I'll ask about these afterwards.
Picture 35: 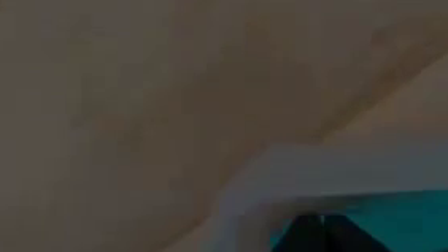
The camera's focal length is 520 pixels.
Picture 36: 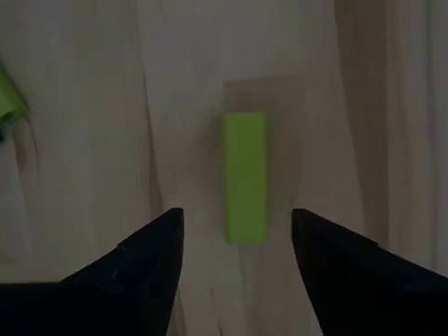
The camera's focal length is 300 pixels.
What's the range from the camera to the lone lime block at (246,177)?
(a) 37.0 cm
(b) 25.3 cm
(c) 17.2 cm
c
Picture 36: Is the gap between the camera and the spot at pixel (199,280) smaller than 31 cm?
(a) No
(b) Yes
b
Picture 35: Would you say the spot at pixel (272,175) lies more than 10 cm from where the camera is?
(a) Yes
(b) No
a
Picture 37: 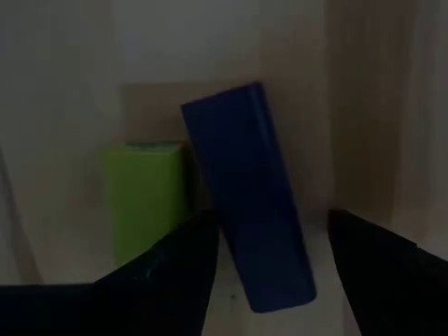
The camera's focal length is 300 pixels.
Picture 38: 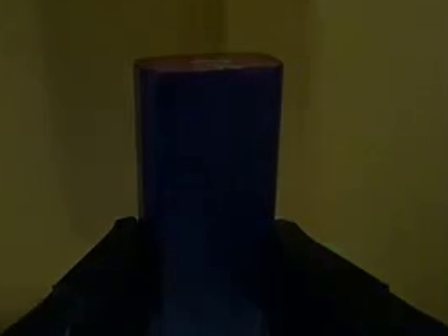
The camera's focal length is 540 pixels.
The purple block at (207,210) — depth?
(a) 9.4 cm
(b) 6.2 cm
a
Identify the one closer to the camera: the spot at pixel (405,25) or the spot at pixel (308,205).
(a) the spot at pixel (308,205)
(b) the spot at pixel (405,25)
b
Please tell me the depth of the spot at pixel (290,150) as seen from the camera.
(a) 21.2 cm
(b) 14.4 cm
b
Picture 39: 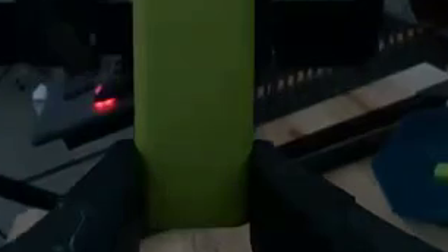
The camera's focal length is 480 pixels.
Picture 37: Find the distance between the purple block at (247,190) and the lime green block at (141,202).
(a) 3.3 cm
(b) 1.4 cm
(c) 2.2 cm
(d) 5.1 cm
a
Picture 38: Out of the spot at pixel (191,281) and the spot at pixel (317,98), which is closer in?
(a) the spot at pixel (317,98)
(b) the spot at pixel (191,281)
b
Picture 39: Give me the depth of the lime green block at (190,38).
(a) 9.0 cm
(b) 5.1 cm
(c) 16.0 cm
a
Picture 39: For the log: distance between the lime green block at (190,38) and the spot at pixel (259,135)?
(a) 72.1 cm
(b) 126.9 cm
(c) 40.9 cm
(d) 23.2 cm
a
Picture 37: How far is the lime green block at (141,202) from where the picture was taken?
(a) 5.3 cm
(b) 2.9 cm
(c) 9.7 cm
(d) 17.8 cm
c
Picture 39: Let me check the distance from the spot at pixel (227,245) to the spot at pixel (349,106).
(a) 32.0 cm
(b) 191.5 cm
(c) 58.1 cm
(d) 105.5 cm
a
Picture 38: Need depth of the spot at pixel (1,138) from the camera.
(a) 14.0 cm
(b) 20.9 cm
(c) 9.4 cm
a
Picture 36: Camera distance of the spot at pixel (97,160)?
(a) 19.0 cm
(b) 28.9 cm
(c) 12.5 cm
a
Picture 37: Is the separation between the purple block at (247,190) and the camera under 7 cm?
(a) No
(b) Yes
a
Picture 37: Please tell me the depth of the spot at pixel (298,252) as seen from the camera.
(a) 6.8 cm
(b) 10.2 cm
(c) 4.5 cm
b
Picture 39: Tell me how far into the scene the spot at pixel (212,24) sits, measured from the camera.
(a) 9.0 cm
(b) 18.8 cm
a
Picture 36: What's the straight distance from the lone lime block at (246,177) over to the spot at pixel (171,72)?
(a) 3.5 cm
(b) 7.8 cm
b
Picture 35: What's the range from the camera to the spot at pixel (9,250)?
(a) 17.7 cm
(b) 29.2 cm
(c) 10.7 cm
a
